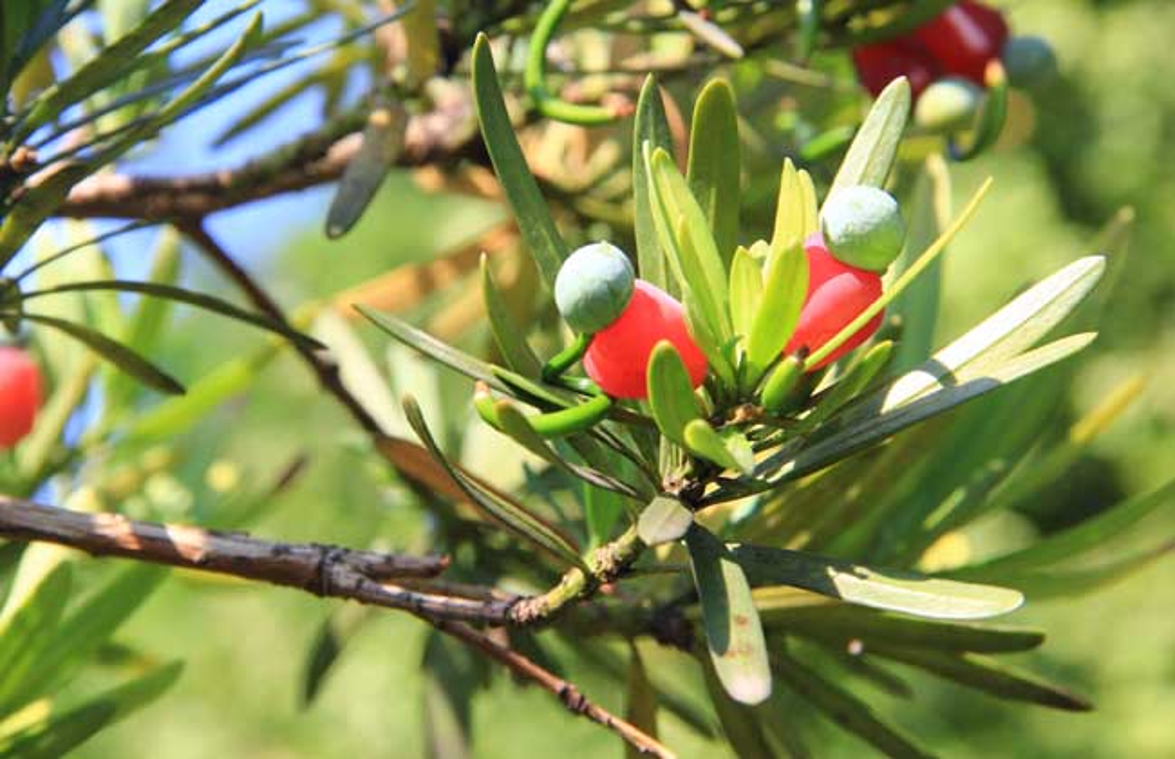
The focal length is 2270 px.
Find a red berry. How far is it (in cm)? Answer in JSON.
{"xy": [834, 302], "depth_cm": 25.4}
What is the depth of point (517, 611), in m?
0.28
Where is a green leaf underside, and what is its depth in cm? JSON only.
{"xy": [872, 586], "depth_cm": 25.7}
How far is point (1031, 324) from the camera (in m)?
0.26
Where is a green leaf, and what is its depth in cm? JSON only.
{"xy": [919, 411], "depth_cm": 25.6}
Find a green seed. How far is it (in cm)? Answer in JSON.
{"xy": [593, 286], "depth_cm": 24.9}
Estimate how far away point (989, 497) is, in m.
0.37
